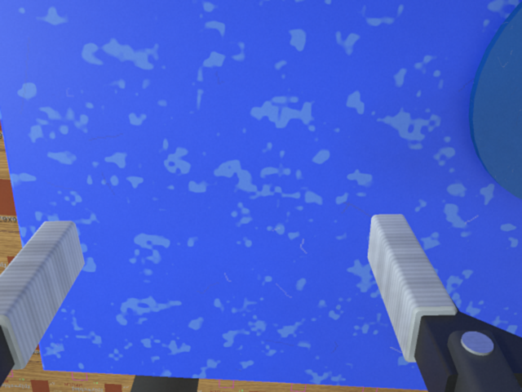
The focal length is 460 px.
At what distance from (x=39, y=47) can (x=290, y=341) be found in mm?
173

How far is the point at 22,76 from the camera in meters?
0.18

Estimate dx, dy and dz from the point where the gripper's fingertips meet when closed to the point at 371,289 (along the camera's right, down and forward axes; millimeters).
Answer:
(62, 34, 106)

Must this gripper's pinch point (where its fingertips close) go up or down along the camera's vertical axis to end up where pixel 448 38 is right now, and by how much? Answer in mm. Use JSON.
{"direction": "up", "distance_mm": 70}

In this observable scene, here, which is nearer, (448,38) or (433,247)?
(448,38)

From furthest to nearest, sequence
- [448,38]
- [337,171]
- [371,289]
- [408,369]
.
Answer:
[408,369]
[371,289]
[337,171]
[448,38]

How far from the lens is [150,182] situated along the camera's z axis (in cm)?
19.5

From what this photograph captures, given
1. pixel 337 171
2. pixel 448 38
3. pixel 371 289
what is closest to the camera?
pixel 448 38

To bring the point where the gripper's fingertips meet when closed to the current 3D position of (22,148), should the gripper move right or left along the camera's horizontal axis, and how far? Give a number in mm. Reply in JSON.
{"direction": "left", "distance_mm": 89}

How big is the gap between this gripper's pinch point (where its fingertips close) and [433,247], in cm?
13.0

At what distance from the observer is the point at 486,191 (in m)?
0.20

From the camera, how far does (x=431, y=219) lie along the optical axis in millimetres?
204

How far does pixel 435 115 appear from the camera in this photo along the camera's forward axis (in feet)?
0.60

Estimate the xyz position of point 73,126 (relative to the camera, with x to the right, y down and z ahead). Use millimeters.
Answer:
(-75, -28, 185)

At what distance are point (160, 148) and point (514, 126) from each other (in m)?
0.14

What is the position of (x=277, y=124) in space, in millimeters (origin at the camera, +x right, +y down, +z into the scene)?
(7, -29, 184)

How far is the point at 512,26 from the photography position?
0.17m

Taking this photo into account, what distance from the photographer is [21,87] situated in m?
0.18

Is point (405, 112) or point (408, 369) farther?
point (408, 369)

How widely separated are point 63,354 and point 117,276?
0.06 meters

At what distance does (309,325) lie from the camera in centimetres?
22.9

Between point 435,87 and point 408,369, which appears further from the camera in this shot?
point 408,369

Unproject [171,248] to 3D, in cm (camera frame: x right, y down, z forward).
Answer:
(-4.1, 2.4, 20.9)

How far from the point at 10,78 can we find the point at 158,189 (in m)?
0.07

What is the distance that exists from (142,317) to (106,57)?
124 mm

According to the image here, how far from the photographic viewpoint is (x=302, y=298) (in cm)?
22.2

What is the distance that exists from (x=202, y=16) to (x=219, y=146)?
0.05 metres
